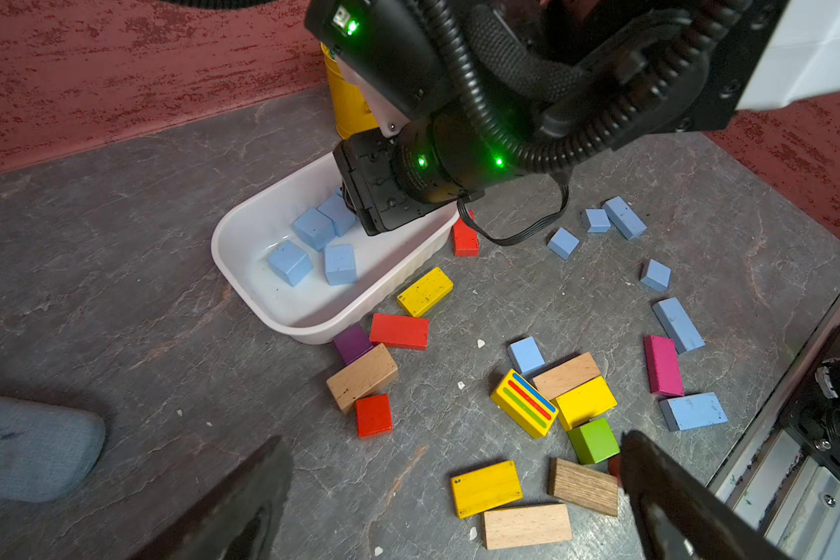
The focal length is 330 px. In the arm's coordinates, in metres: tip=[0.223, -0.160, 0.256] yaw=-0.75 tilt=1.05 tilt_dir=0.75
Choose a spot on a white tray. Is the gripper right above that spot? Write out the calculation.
White tray: at (309, 311)
Spot straight below the gripper: (421, 478)
Offset right in the picture ≈ -0.129 m
Offset up in the picture ≈ 0.144 m
Picture right, in the arm's axes = (cos(yaw), sin(yaw)) = (cos(-0.75), sin(-0.75)) = (0.732, -0.682)
Picture up, in the arm's axes = (-sin(yaw), cos(yaw)) = (0.682, 0.732)
Move = offset right · picture right + offset up · picture up = -0.129 · (0.732, -0.682) + 0.144 · (0.682, 0.732) = (0.004, 0.193) m
New position = tip + move = (0.223, -0.160) + (0.004, 0.193) = (0.227, 0.033) m
Distance to move = √(0.004² + 0.193²) = 0.193 m
Lined up (within 0.02 m)? 0.193 ≥ 0.02, so no
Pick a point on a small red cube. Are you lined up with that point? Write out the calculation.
Small red cube: at (375, 422)
Spot straight below the gripper: (421, 478)
Offset right in the picture ≈ -0.043 m
Offset up in the picture ≈ 0.038 m
Picture right, in the arm's axes = (cos(yaw), sin(yaw)) = (cos(-0.75), sin(-0.75)) = (0.732, -0.682)
Picture up, in the arm's axes = (-sin(yaw), cos(yaw)) = (0.682, 0.732)
Move = offset right · picture right + offset up · picture up = -0.043 · (0.732, -0.682) + 0.038 · (0.682, 0.732) = (-0.006, 0.057) m
New position = tip + move = (0.223, -0.160) + (-0.006, 0.057) = (0.217, -0.103) m
Distance to move = √((-0.006)² + 0.057²) = 0.057 m
Lined up (within 0.02 m)? 0.057 ≥ 0.02, so no
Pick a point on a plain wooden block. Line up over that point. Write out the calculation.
Plain wooden block: at (527, 526)
Spot straight below the gripper: (421, 478)
Offset right in the picture ≈ 0.092 m
Offset up in the picture ≈ -0.032 m
Picture right, in the arm's axes = (cos(yaw), sin(yaw)) = (cos(-0.75), sin(-0.75)) = (0.732, -0.682)
Picture up, in the arm's axes = (-sin(yaw), cos(yaw)) = (0.682, 0.732)
Move = offset right · picture right + offset up · picture up = 0.092 · (0.732, -0.682) + (-0.032) · (0.682, 0.732) = (0.046, -0.086) m
New position = tip + move = (0.223, -0.160) + (0.046, -0.086) = (0.269, -0.246) m
Distance to move = √(0.046² + (-0.086)²) = 0.098 m
Lined up already (within 0.02 m)? 0.098 ≥ 0.02, so no
